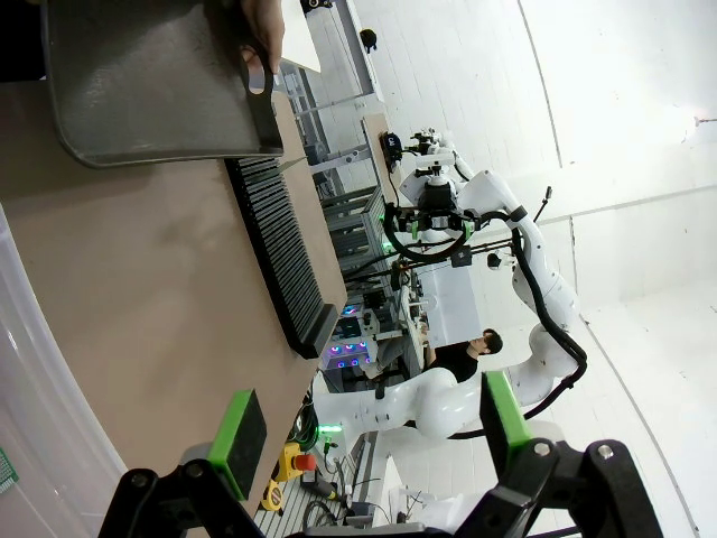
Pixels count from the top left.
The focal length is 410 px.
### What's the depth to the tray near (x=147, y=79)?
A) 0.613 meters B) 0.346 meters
B)

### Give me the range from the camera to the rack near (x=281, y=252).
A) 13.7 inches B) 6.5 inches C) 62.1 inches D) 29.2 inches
D)

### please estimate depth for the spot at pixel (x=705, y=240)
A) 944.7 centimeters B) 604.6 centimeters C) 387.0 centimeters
C)

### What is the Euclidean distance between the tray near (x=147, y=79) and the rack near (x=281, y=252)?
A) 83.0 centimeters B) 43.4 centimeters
B)

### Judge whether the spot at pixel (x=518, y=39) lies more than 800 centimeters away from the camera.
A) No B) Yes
A)

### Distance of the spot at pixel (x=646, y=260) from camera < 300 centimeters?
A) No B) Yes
A)

